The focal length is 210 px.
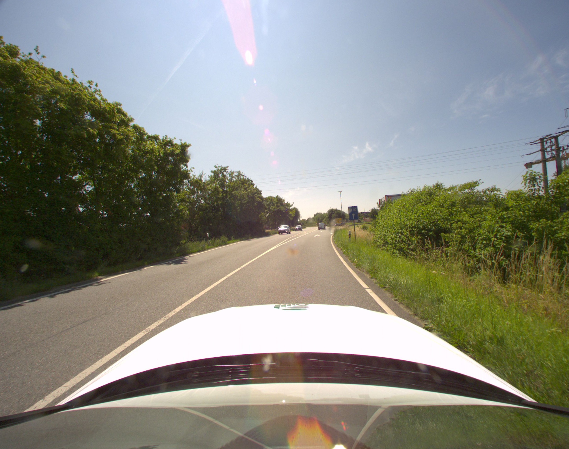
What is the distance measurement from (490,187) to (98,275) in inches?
553

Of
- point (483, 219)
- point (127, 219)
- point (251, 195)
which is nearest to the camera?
point (483, 219)

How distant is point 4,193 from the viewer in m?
6.40

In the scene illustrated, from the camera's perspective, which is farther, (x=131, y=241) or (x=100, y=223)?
(x=131, y=241)

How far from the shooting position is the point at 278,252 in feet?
37.8

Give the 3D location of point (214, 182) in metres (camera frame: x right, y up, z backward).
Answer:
(-8.16, 4.44, -23.33)

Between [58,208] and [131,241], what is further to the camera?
[131,241]

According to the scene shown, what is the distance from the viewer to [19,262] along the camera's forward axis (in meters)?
6.37

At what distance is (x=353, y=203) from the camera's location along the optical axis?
1385 cm

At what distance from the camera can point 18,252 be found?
6.53 metres

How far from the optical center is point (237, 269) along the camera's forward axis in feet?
24.2

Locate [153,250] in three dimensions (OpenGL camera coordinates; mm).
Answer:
(-7263, -1430, -11462)

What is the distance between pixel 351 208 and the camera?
14.1 meters

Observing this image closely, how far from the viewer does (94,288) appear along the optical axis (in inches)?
211

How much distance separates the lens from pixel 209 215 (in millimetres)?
19208

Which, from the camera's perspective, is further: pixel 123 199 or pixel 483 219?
pixel 123 199

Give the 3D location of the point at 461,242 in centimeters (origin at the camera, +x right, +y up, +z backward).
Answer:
(527, -57, -646)

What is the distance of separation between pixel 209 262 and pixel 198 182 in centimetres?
1084

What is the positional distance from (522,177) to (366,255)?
14.3 feet

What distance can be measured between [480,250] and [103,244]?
1292cm

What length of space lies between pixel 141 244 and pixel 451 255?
12.8m

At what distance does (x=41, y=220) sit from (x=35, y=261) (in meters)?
1.34

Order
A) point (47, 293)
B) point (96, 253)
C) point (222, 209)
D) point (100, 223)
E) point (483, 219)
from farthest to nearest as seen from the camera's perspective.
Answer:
point (222, 209) → point (100, 223) → point (96, 253) → point (483, 219) → point (47, 293)
